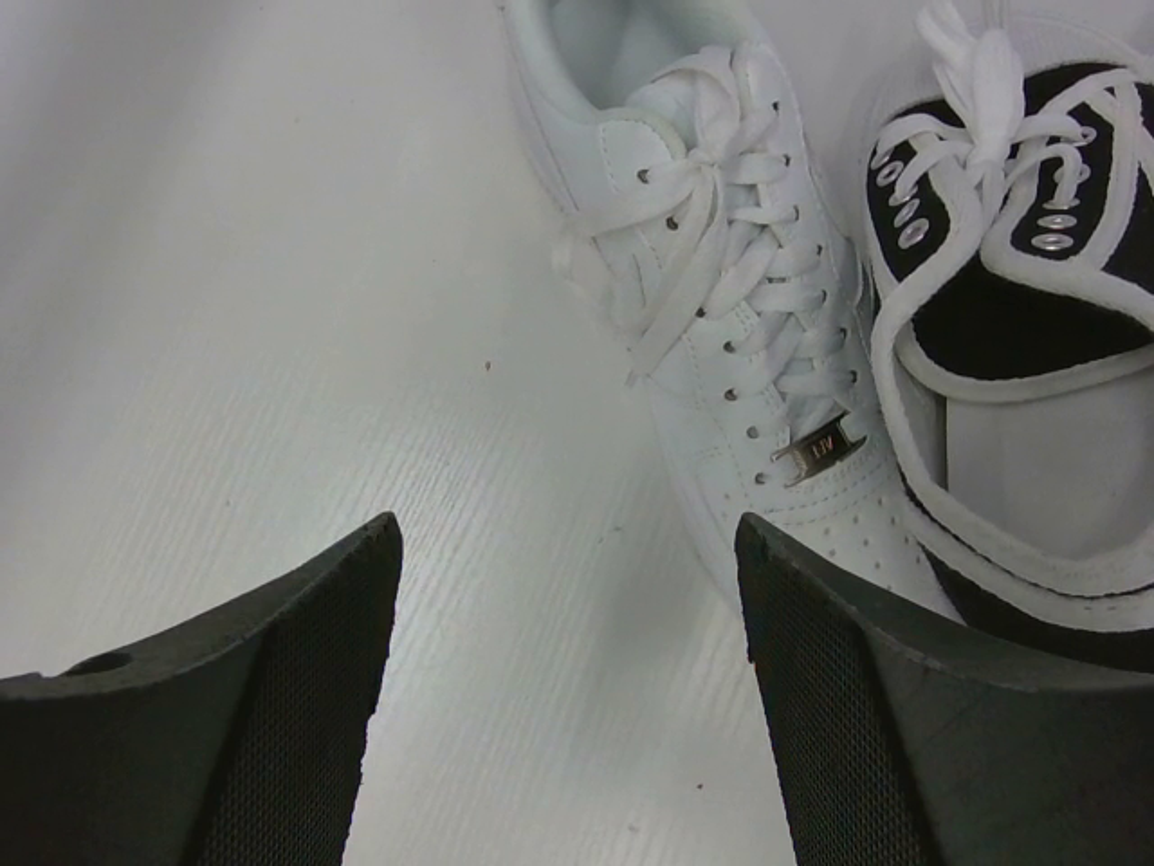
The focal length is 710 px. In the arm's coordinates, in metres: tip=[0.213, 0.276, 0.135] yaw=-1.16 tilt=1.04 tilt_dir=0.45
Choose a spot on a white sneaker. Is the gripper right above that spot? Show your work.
White sneaker: pixel (659, 107)
Where the gripper would land: (591, 544)
Gap right in the image ≈ 0.025 m
Gap up in the image ≈ 0.111 m
Image right, in the arm's axes = (cos(yaw), sin(yaw)) = (cos(-1.16), sin(-1.16)) = (0.399, -0.917)
Image up, in the arm's axes = (-sin(yaw), cos(yaw)) = (0.917, 0.399)
Move = gap right · image right + gap up · image up = 0.025 · (0.399, -0.917) + 0.111 · (0.917, 0.399) = (0.112, 0.021) m
Goal = tip + move = (0.213, 0.276) + (0.112, 0.021) = (0.325, 0.297) m
Distance to move = √(0.112² + 0.021²) = 0.114 m
Lined up (within 0.02 m)? 0.114 ≥ 0.02, so no
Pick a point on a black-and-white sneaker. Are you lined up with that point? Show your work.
Black-and-white sneaker: pixel (1007, 166)
Where the gripper would land: (591, 544)
Gap right in the image ≈ 0.131 m
Gap up in the image ≈ 0.111 m
Image right, in the arm's axes = (cos(yaw), sin(yaw)) = (cos(-1.16), sin(-1.16)) = (0.399, -0.917)
Image up, in the arm's axes = (-sin(yaw), cos(yaw)) = (0.917, 0.399)
Move = gap right · image right + gap up · image up = 0.131 · (0.399, -0.917) + 0.111 · (0.917, 0.399) = (0.154, -0.076) m
Goal = tip + move = (0.213, 0.276) + (0.154, -0.076) = (0.367, 0.200) m
Distance to move = √(0.154² + (-0.076)²) = 0.172 m
Lined up (within 0.02 m)? 0.172 ≥ 0.02, so no
